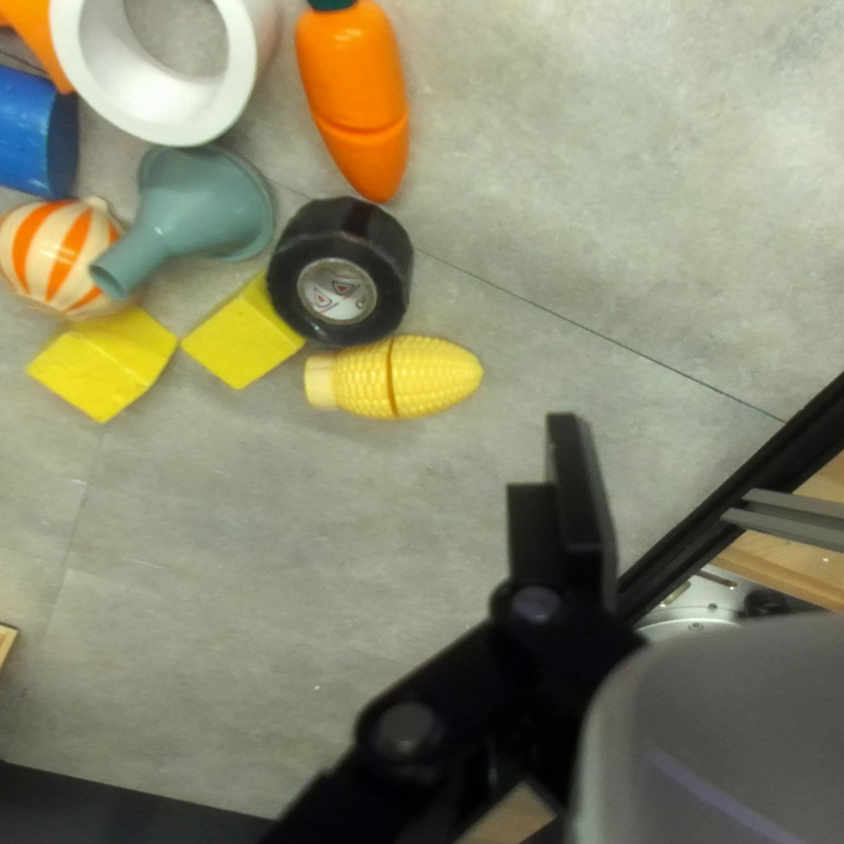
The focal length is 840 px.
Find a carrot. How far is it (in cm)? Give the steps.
Position in the image: (355, 96)
Edges: (311, 111), (405, 91)
Apparent size = √((405 − 311)² + (111 − 91)²) = 96 px
True size ≈ 3.3 cm
Depth = focal length × true size / apparent size = 840 × 3.3 / 96 = 28.9 cm
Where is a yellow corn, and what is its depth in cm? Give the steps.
Position in the image: (395, 377)
Edges: (303, 379), (483, 374)
Apparent size = √((483 − 303)² + (379 − 374)²) = 180 px
True size ≈ 7.9 cm
Depth = focal length × true size / apparent size = 840 × 7.9 / 180 = 36.9 cm
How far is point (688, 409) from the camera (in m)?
0.413
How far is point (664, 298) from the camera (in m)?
0.369
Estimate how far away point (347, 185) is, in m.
0.336
